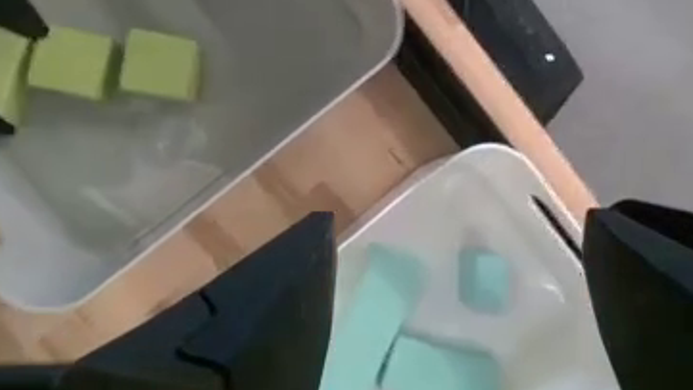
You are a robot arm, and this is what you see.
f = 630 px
offset from gripper axis to the small teal block located at (484,269): 32 mm to the right, then 143 mm down
the yellow-green block located at (71,60) lateral side vs the fingertips: left
approach-axis distance from fingertips to the yellow-green block located at (71,60): 188 mm
the small teal block located at (484,269) offset from the gripper tips along pointing direction: 206 mm
